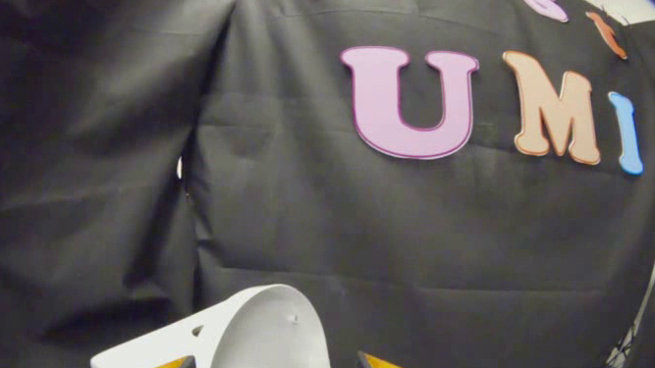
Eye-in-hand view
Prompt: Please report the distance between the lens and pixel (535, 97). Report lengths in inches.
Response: Its depth is about 24.9 inches.

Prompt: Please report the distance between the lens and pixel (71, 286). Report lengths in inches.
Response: Its depth is about 12.4 inches.

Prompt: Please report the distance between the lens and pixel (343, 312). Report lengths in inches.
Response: Its depth is about 26.6 inches.

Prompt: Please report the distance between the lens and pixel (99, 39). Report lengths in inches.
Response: Its depth is about 16.0 inches.

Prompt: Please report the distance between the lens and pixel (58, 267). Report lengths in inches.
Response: Its depth is about 12.1 inches.

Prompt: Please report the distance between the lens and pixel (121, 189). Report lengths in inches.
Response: Its depth is about 17.8 inches.

